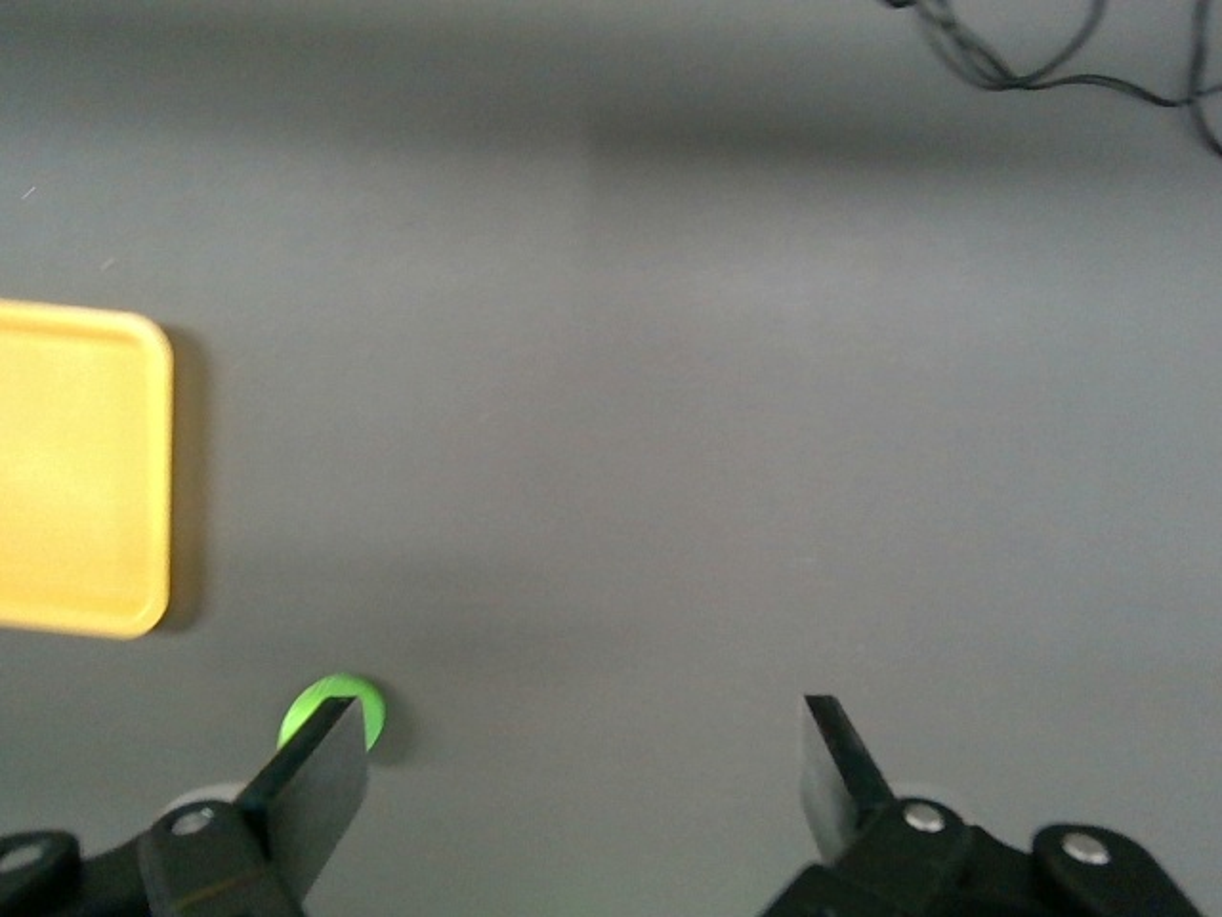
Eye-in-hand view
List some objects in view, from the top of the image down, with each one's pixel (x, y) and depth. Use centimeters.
black cable: [957, 46], 55.1 cm
yellow plastic tray: [86, 394], 61.3 cm

